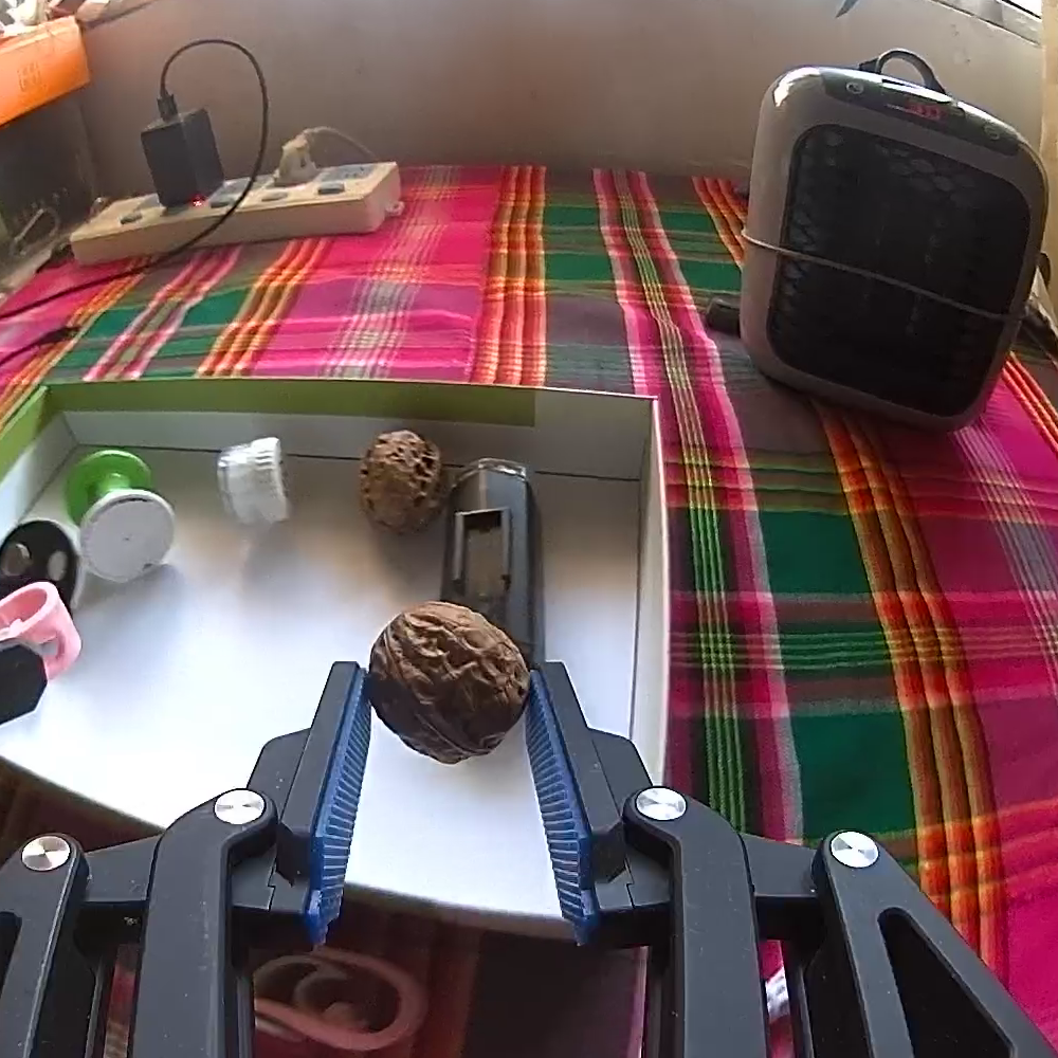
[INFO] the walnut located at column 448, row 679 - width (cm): 2.9
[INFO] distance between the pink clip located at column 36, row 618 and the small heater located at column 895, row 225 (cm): 28.4
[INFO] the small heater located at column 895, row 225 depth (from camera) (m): 0.165
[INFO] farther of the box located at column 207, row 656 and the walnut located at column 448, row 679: box
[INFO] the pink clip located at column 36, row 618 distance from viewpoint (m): 0.137
